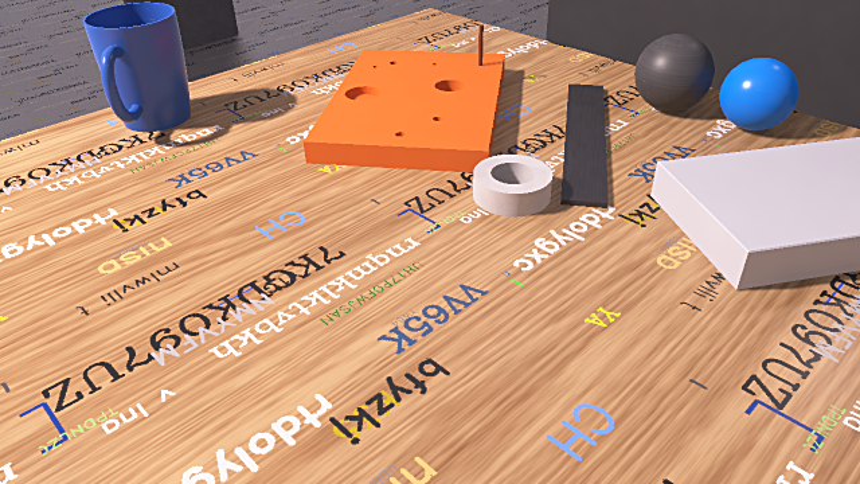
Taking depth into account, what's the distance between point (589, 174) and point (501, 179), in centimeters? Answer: 6.7
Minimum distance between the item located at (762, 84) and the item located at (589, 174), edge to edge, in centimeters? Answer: 9.5
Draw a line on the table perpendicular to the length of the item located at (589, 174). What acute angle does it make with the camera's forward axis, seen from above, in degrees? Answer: 79
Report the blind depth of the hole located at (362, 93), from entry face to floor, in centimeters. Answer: 0.8
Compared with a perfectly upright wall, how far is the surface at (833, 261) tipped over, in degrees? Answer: 0
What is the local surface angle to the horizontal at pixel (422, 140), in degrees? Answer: 1
